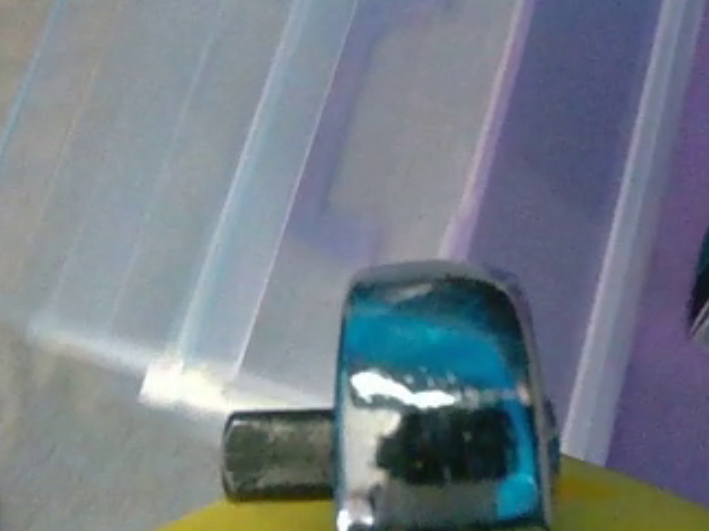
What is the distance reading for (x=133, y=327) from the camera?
23.2 cm

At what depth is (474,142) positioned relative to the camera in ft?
1.081

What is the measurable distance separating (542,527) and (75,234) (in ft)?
0.728

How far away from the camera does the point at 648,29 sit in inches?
11.75

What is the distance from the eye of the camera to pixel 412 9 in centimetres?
36.7

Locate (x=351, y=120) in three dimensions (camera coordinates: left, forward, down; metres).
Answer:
(0.001, 0.372, -0.063)

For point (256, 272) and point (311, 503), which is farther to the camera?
point (256, 272)

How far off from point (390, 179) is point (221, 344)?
155 millimetres

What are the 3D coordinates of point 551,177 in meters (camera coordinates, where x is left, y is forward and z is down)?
(-0.070, 0.300, -0.031)

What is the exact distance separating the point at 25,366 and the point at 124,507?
0.377ft

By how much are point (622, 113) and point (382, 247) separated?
10.6 cm

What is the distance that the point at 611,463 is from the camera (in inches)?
10.46

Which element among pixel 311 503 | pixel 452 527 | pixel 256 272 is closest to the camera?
pixel 452 527

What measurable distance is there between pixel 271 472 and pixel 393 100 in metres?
0.299

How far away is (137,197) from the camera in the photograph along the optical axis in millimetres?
253

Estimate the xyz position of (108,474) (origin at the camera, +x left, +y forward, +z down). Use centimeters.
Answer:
(10.9, 40.7, 9.2)

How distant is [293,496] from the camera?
7.9 centimetres

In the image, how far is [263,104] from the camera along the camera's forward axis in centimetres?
21.2

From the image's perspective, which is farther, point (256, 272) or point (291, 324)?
point (291, 324)

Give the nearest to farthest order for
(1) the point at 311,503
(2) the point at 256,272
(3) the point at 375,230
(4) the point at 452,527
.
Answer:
(4) the point at 452,527
(1) the point at 311,503
(2) the point at 256,272
(3) the point at 375,230

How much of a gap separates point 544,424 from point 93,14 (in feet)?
0.887

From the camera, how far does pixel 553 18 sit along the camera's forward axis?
10.40 inches

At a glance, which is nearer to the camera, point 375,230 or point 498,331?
point 498,331
